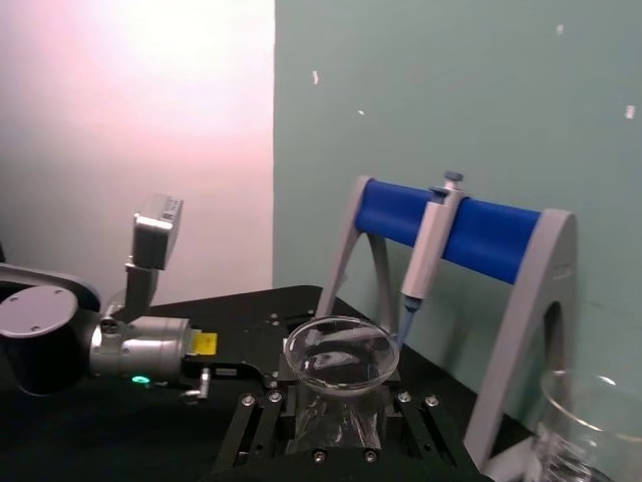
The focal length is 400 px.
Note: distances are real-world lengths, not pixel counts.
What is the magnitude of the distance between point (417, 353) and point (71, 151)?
2.735 ft

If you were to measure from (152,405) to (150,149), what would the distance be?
64.7cm

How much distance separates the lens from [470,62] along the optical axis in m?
0.492

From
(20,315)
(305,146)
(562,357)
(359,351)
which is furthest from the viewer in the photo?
(305,146)

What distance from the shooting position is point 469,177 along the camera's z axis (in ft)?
1.679

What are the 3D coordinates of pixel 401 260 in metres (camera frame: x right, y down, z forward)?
(0.137, 0.032, 0.648)

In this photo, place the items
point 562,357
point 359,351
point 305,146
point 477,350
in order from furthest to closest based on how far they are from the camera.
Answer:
point 305,146 > point 477,350 > point 562,357 > point 359,351

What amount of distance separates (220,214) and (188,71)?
1.144 feet

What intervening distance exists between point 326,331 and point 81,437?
1.296 ft

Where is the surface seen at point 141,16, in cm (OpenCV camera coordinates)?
(-38.3, -48.8, 84.9)

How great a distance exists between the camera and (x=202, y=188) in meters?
0.998

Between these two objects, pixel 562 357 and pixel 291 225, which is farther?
pixel 291 225

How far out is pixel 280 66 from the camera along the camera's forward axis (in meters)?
0.965

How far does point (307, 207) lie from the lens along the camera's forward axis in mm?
917

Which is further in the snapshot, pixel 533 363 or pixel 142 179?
pixel 142 179

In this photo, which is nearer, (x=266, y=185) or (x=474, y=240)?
(x=474, y=240)

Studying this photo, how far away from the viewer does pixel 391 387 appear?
0.145 meters

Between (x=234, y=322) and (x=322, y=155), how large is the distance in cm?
38.8

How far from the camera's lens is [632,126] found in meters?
0.350

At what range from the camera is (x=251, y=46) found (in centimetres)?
95.4

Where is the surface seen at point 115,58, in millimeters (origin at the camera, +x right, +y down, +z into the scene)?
(-441, -397, 852)

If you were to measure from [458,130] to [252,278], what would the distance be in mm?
752

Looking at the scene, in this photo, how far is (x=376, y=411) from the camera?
141 millimetres
